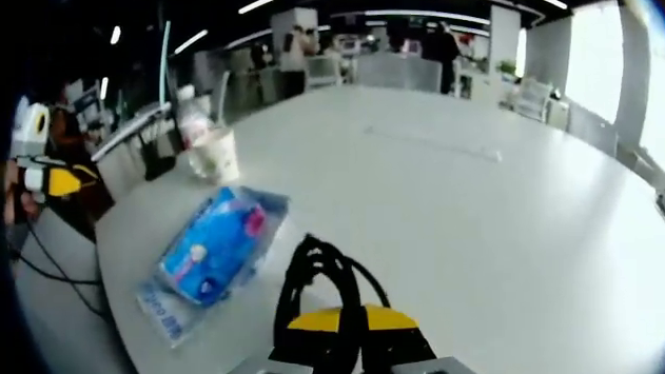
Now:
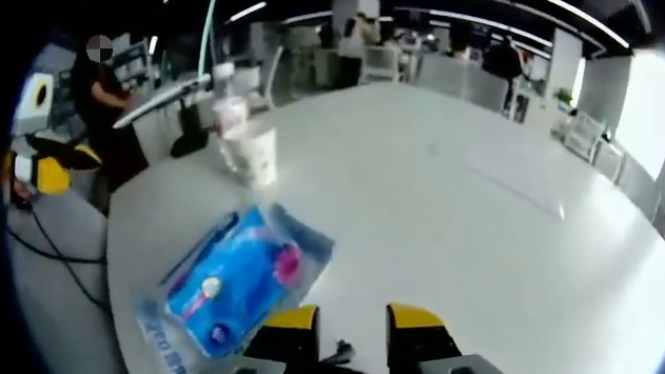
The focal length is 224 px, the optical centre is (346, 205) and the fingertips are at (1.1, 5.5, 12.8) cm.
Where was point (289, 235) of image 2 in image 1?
[254, 201]
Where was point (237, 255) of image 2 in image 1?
[215, 224]
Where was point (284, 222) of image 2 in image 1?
[249, 194]
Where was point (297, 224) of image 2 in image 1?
[259, 193]
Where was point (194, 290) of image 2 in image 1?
[183, 254]
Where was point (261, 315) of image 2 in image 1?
[239, 264]
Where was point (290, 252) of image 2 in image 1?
[256, 213]
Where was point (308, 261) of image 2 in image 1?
[271, 218]
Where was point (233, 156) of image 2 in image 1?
[202, 160]
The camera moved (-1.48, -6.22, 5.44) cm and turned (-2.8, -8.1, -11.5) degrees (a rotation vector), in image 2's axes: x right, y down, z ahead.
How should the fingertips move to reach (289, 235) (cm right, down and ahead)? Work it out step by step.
In image 1: (254, 201)
Lens distortion: small
Without the rotation = (254, 201) rotated by (2.8, 8.1, 11.5) degrees = (292, 176)
Shift in y = 176 - 235 = -59 px
Pixels from centre = 176 - 205 = -29 px
Depth = (focal length * move down - pixels from centre * move ahead) / shift = (224 * (-6.22) - (-29) * 5.44) / (-59) = (-1393.28 - (-157.76)) / (-59) = -1235.52 / (-59) = 20.9 cm
Right of the camera = (x - centre x) * depth / focal length = (289 - 346) * 20.9 / 224 = -5.3 cm
Down from the camera = (y - centre y) * depth / focal length = (235 - 205) * 20.9 / 224 = 2.8 cm
From the fingertips = (right, down, depth) - fingertips = (-5.3, 2.8, 20.9) - (1.1, 5.5, 12.8) = (-6.4, -2.7, 8.1) cm
Between the fingers? no
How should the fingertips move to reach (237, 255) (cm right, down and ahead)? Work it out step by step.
In image 1: (215, 224)
Lens distortion: too large to triangulate
Depth by eye ~ 18.4 cm
Right of the camera ~ -9.9 cm
Down from the camera ~ 4.6 cm
From the fingertips = (right, down, depth) - fingertips = (-9.9, 4.6, 18.4) - (1.1, 5.5, 12.8) = (-11.0, -0.9, 5.6) cm
Between the fingers? no
